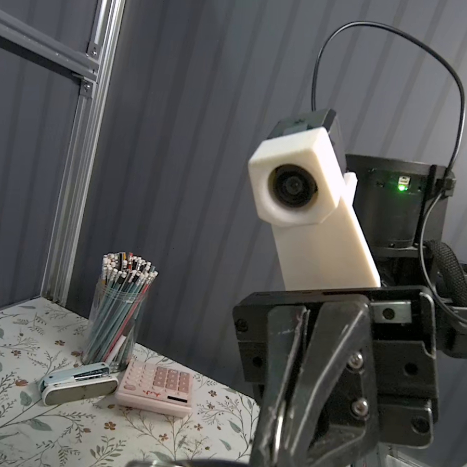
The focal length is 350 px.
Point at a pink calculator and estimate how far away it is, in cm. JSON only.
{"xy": [155, 388], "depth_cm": 59.2}
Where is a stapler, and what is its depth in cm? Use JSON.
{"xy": [77, 385], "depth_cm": 53.0}
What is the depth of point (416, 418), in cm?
16.6
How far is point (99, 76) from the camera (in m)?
0.680
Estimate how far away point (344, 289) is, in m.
0.186
